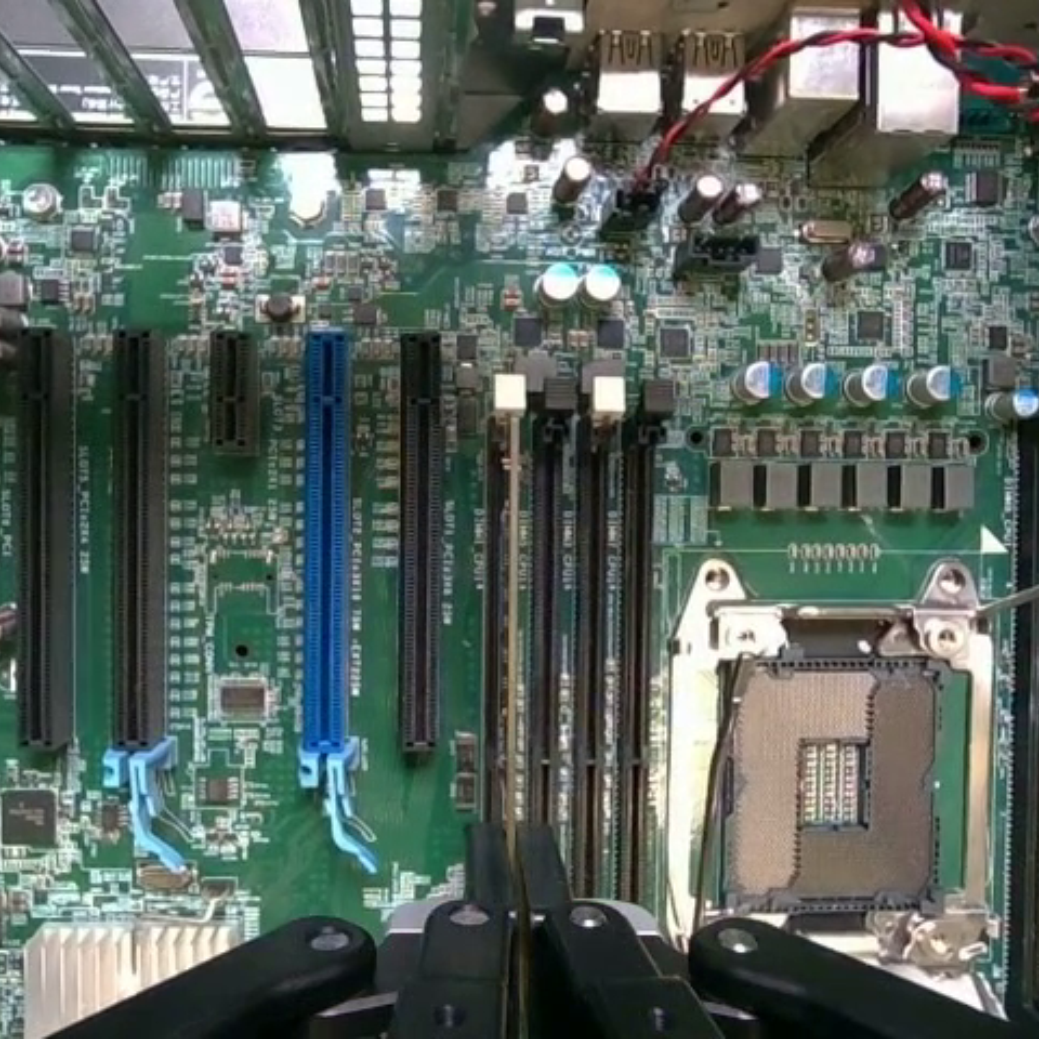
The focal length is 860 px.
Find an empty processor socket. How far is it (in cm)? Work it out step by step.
Pixel: (834, 784)
Edge pixels: (828, 906), (834, 661)
Size in the image = √((834 − 828)² + (906 − 661)²) = 245 px
Actual size ≈ 5.7 cm
Depth = focal length × actual size / size in the image = 860 × 5.7 / 245 = 20.0 cm
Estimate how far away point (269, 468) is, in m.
0.19
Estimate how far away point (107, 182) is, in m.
0.19
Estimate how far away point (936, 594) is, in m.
0.20
